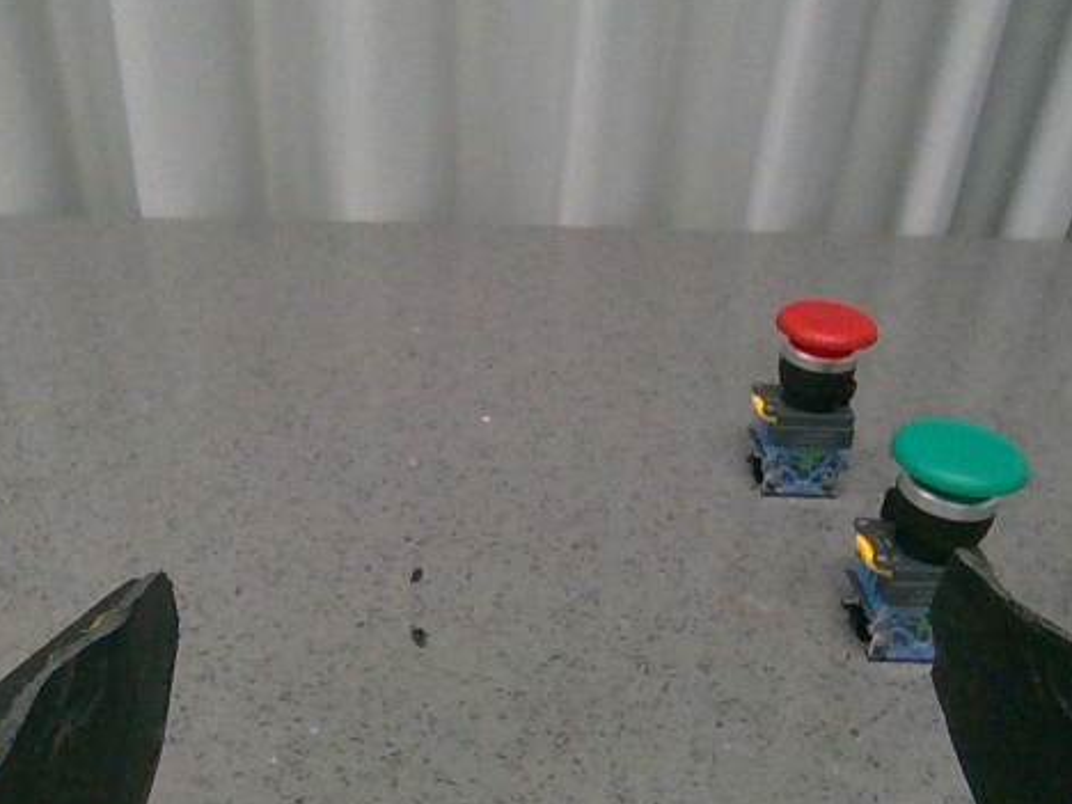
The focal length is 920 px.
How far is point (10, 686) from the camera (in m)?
0.08
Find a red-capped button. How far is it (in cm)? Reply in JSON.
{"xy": [830, 330], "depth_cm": 35.1}
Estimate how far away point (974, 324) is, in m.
0.54
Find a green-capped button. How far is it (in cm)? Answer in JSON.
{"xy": [956, 459], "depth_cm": 27.3}
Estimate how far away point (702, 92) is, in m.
0.66
